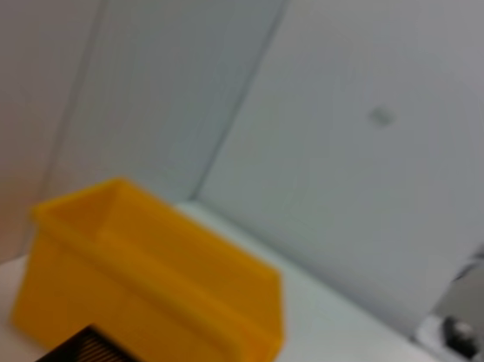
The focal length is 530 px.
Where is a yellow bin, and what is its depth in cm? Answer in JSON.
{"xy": [120, 264], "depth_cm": 38.7}
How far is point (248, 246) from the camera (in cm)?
81.6
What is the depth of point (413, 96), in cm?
73.5
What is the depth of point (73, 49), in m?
0.439
